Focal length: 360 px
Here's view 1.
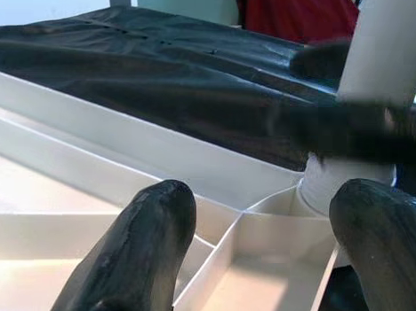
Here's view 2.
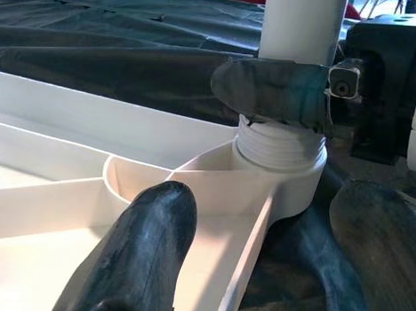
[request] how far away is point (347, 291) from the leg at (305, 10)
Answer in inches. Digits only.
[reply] 4.8
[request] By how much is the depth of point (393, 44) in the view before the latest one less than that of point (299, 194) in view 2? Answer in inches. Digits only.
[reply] 1.9
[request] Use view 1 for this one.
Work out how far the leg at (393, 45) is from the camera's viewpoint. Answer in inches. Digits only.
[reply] 5.5
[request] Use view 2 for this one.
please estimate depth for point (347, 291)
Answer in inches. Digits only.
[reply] 6.0
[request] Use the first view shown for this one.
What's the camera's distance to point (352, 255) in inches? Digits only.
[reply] 3.3
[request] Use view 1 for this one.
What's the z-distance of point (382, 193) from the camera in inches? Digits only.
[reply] 3.0
